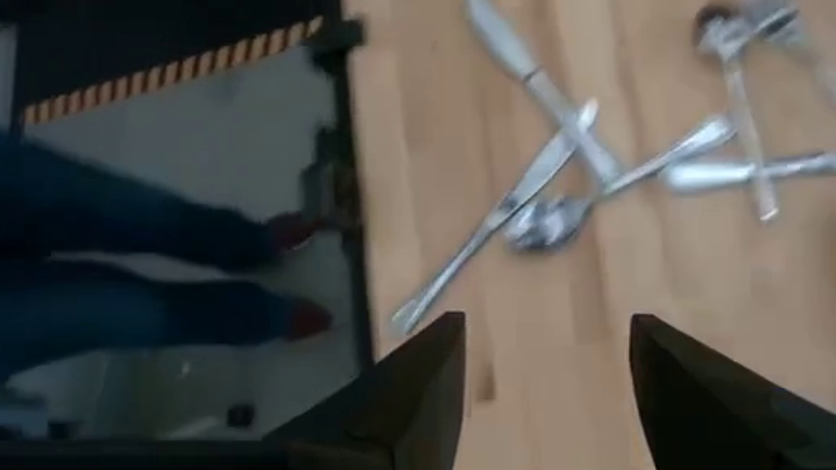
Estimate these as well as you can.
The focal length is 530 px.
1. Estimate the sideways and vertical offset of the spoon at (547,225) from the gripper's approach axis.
Move the gripper 2.4 cm to the right and 7.2 cm down.
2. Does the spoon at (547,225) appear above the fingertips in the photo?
Yes.
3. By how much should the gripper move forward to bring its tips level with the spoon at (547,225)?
About 27.2 cm, forward only.
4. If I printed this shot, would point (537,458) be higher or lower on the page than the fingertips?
Point (537,458) is lower in the shot.
